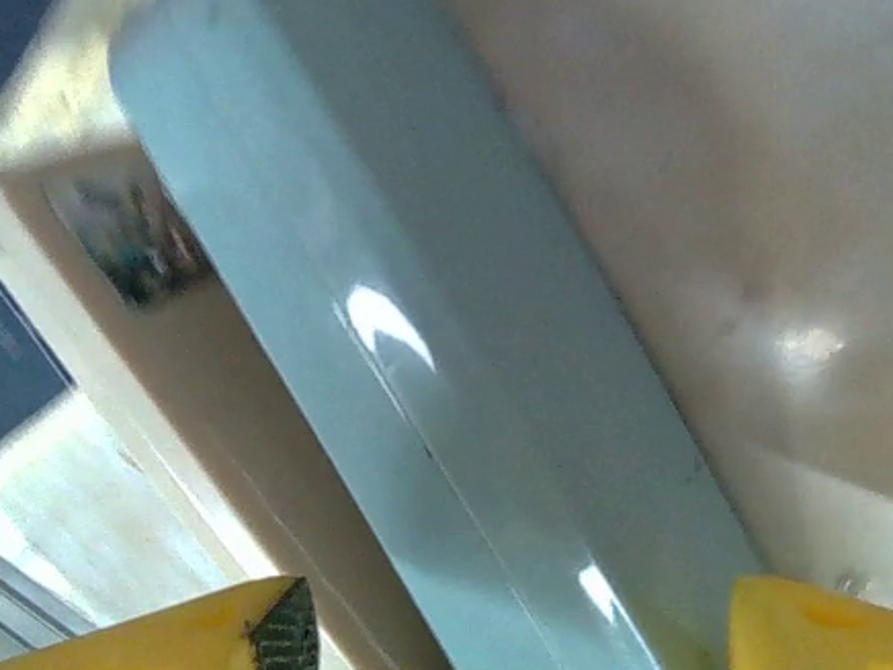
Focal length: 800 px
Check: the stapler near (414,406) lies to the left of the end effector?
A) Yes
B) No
A) Yes
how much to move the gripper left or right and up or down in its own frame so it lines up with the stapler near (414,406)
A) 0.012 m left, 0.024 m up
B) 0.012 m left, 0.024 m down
A) 0.012 m left, 0.024 m up
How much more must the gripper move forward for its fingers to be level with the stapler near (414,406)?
0.006 m
